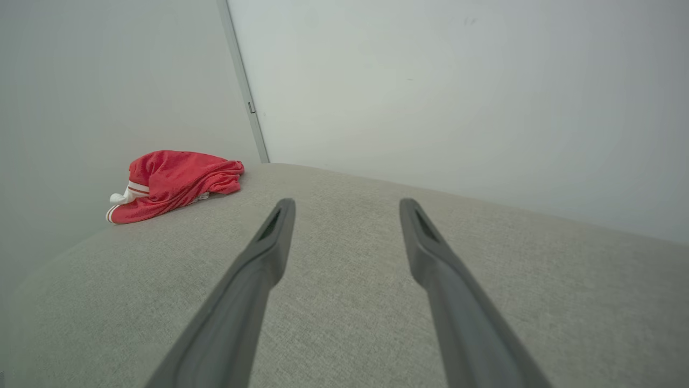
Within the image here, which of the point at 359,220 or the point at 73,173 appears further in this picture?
the point at 73,173

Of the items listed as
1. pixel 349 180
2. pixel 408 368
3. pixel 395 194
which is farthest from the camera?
pixel 349 180

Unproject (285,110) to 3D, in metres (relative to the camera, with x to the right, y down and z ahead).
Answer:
(-0.178, -0.252, 0.814)

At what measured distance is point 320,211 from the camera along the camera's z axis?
1.286 ft

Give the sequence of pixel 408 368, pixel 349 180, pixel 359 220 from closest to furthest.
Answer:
pixel 408 368 → pixel 359 220 → pixel 349 180

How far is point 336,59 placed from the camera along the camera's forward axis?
63.1cm

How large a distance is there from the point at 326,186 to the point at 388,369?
33.2 centimetres

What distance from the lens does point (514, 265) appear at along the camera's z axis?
0.258 meters

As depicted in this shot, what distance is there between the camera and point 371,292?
0.808ft

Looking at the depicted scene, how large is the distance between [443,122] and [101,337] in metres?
0.603

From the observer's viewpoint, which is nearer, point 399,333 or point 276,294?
point 399,333

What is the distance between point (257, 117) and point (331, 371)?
863 millimetres

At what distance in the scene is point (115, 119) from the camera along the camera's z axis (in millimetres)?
603

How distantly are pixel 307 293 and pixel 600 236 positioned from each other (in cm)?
34.2

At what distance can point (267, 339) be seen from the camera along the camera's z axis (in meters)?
0.218

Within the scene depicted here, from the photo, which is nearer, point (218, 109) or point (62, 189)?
point (62, 189)

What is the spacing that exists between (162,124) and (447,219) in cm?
73.3

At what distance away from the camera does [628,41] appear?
33.5 centimetres

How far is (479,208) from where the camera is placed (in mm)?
373

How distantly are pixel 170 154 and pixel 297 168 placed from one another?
0.248 m

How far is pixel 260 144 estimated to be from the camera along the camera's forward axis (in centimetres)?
94.0

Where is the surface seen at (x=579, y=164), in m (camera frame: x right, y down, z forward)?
(0.396, -0.046, 0.424)

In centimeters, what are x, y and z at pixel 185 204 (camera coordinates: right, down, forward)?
(-28.1, 2.3, 46.7)
